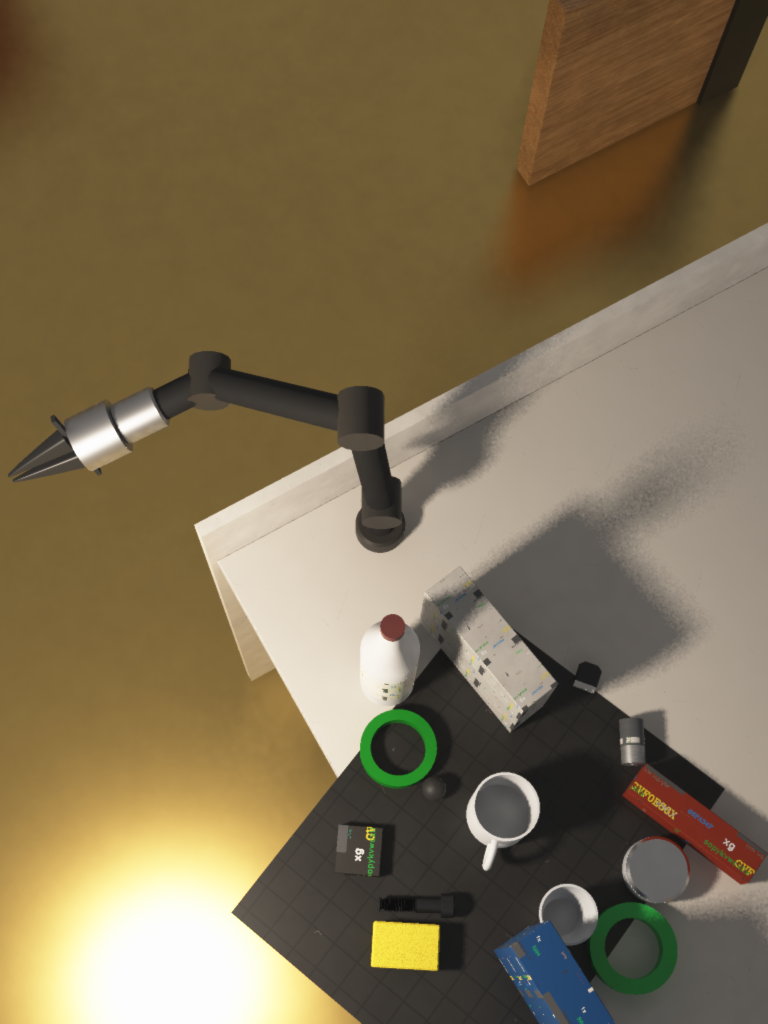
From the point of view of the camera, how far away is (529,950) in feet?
5.169

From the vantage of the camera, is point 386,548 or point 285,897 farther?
point 386,548

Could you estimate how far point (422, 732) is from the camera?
183.9cm

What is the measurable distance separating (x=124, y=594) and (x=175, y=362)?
0.529 m

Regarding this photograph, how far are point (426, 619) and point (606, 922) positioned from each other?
0.464m

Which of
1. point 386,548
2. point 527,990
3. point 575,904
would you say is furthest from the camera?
point 386,548

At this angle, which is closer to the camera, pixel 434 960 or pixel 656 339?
pixel 434 960

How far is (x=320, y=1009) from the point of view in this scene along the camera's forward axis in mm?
2501

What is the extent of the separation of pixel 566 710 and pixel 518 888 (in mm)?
251

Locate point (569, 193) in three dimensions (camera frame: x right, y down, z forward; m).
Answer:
(0.425, -0.730, 3.087)

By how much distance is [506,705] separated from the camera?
177.7 centimetres

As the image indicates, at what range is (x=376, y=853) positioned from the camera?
1.787 m

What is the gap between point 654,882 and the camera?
176.9 cm

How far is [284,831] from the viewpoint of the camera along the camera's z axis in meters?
2.606

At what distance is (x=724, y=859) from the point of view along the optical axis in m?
1.775

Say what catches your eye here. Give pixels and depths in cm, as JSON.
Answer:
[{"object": "mug", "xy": [502, 812], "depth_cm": 182.6}, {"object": "box", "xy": [485, 649], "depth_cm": 174.5}]

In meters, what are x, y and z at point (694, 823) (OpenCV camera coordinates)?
(0.413, 0.414, 1.790)

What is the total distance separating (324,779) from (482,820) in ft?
2.829
